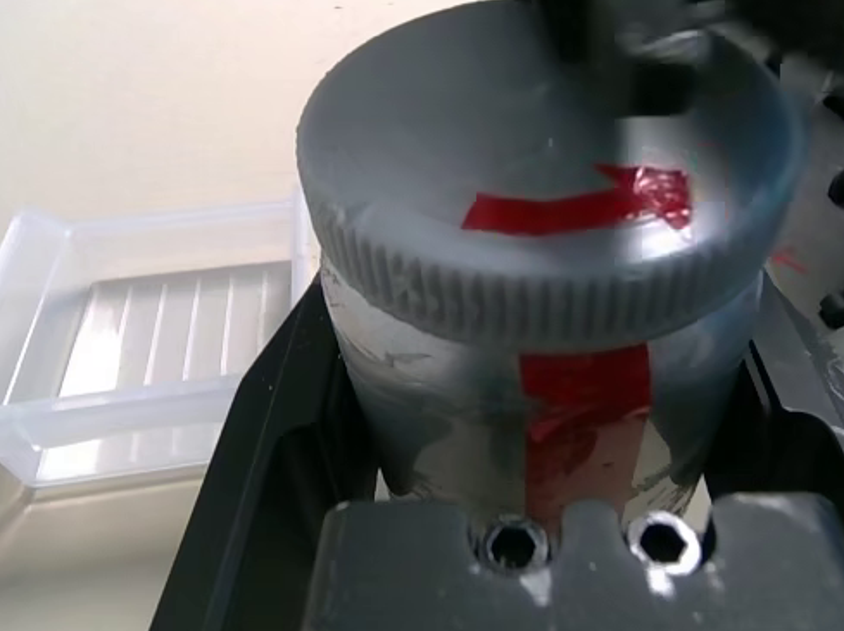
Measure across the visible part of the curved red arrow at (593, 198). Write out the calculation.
Actual size ≈ 2.3 cm
Opposite edges: (472, 205), (689, 194)
Apparent size = √((689 − 472)² + (205 − 194)²) = 217 px
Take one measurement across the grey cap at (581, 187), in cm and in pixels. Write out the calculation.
Actual size ≈ 5.6 cm
Opposite edges: (299, 137), (780, 222)
Apparent size = √((780 − 299)² + (222 − 137)²) = 488 px
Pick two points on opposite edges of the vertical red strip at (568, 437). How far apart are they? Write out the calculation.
Actual size ≈ 1.5 cm
Opposite edges: (527, 440), (642, 434)
Apparent size = √((642 − 527)² + (440 − 434)²) = 115 px
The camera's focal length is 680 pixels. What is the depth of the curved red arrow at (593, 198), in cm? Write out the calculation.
Depth = focal length × actual size / apparent size = 680 × 2.3 / 217 = 7.2 cm
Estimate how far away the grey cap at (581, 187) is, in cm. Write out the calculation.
Depth = focal length × actual size / apparent size = 680 × 5.6 / 488 = 7.8 cm
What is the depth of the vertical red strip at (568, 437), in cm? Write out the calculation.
Depth = focal length × actual size / apparent size = 680 × 1.5 / 115 = 8.9 cm
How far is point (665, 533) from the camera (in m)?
0.069
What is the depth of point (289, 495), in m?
0.086
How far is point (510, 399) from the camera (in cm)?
7.8
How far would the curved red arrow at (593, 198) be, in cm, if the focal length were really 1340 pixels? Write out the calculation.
Depth = focal length × actual size / apparent size = 1340 × 2.3 / 217 = 14.2 cm
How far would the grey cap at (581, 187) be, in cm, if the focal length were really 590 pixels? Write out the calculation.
Depth = focal length × actual size / apparent size = 590 × 5.6 / 488 = 6.8 cm
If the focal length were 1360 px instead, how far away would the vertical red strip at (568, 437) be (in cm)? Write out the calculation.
Depth = focal length × actual size / apparent size = 1360 × 1.5 / 115 = 17.7 cm
